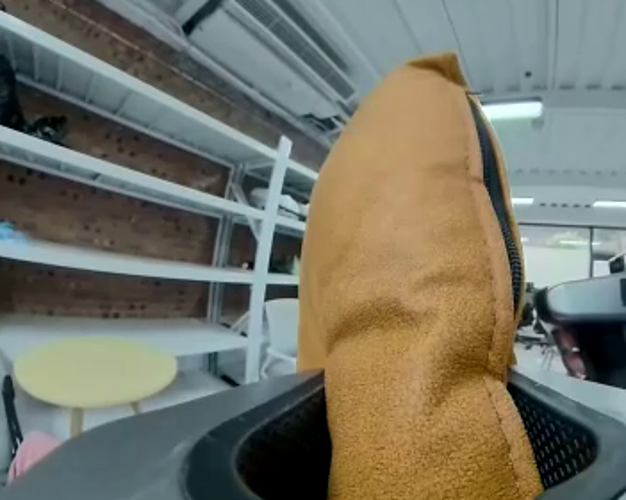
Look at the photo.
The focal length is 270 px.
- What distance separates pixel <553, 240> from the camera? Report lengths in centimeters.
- 393.9 centimeters
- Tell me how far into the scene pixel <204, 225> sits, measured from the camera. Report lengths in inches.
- 88.8 inches
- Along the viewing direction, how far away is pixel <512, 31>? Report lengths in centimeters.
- 115.1 centimeters
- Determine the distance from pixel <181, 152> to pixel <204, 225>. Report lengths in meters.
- 0.584 meters
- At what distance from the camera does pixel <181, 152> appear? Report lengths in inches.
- 79.6 inches
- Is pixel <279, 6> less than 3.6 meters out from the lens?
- yes
